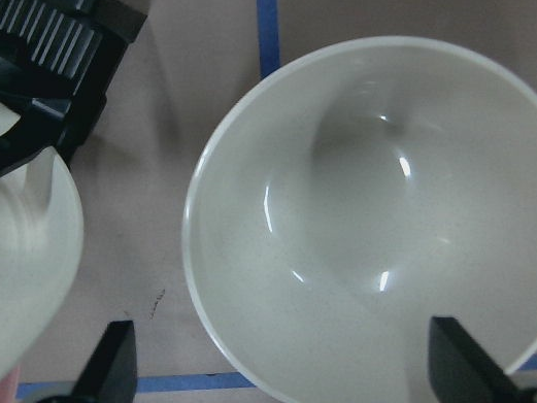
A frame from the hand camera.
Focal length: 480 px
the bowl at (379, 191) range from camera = 9.7 in
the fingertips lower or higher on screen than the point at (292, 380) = Higher
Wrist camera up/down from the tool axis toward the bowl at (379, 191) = Up
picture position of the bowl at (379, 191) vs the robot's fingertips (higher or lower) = Higher
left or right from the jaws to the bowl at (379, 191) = Right
